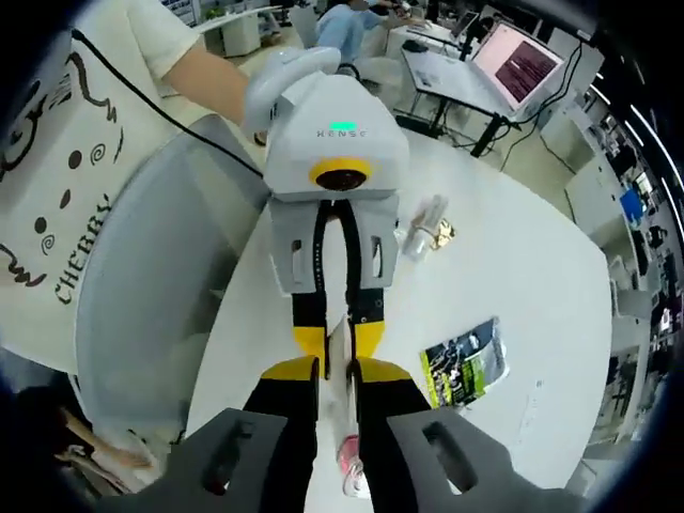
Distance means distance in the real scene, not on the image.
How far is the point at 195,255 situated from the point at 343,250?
219mm

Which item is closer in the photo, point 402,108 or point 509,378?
point 509,378

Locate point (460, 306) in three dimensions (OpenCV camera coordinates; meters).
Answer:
(0.189, 0.076, 0.311)

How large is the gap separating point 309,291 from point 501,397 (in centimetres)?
38.6

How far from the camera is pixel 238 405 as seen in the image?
23.8 cm

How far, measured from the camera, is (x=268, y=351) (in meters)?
0.271

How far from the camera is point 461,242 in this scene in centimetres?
35.2

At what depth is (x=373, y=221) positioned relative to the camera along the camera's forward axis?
14.4 centimetres

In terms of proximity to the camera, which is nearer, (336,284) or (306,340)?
(306,340)

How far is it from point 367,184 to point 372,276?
6.1 centimetres

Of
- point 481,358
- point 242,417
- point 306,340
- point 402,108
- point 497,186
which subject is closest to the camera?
point 242,417

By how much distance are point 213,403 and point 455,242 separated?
0.458 m

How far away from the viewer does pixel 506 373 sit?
0.270 meters

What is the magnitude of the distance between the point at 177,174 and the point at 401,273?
13.32 inches

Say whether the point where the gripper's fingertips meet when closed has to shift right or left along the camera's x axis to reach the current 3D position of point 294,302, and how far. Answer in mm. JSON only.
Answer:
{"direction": "left", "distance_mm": 40}

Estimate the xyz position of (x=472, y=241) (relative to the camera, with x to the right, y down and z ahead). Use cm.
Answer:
(24.1, -2.9, 35.5)

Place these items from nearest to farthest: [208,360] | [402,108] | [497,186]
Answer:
[208,360], [497,186], [402,108]

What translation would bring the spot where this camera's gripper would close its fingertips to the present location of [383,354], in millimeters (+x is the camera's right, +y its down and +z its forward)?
(49, 75, 153)

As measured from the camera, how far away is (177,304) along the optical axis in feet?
0.855

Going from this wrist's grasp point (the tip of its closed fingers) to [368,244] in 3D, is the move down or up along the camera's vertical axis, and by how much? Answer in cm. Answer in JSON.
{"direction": "up", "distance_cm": 6.4}

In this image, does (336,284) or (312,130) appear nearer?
(312,130)

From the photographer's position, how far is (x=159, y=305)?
0.232m

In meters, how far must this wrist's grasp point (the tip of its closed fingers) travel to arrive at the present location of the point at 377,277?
0.048

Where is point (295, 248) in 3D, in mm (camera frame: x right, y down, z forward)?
(-27, -6, 143)

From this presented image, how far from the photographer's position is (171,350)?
24.9cm

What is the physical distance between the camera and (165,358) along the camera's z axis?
0.771ft

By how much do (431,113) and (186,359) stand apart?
213.6 cm
